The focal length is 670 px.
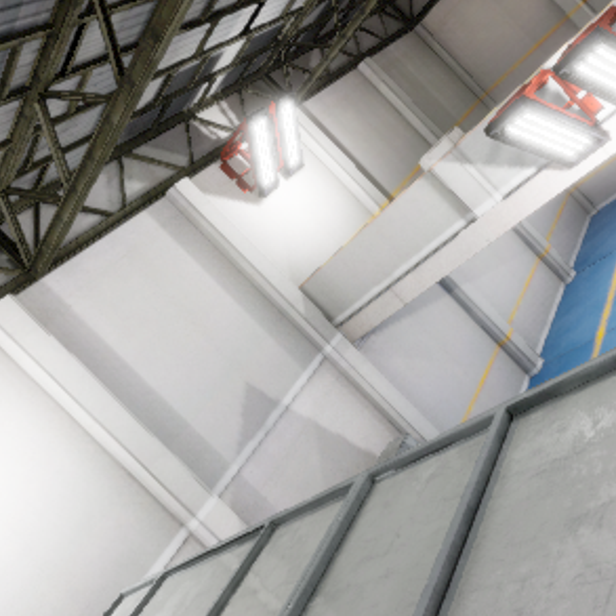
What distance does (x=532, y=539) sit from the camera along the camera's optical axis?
223cm

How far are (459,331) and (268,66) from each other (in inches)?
282

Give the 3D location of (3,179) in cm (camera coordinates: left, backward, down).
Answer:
(395, -869, -167)

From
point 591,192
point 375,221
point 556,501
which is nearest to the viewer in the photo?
point 556,501

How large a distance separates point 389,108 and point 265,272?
763 cm

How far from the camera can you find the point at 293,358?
11601 millimetres

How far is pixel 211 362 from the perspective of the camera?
419 inches

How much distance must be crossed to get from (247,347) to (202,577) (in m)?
6.30

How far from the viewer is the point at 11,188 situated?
29.3 feet

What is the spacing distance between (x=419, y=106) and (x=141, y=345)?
11.5m

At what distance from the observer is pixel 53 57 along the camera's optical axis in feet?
23.5

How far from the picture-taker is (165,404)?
9879 mm

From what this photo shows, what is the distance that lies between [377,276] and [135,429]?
4.58 m

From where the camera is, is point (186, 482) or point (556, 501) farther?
point (186, 482)

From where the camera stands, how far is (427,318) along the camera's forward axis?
46.2 feet

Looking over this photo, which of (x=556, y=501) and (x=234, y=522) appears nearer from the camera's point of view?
(x=556, y=501)

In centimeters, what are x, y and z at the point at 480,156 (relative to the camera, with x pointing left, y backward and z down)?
(-236, -911, -208)

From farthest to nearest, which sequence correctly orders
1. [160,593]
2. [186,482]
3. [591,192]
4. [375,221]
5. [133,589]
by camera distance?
[591,192], [375,221], [186,482], [133,589], [160,593]

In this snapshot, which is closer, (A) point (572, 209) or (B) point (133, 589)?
(B) point (133, 589)

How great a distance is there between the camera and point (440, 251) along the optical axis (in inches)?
402

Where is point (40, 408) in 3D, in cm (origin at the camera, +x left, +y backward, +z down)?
(348, -888, 130)

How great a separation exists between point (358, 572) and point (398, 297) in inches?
326

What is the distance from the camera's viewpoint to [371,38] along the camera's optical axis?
1857 centimetres
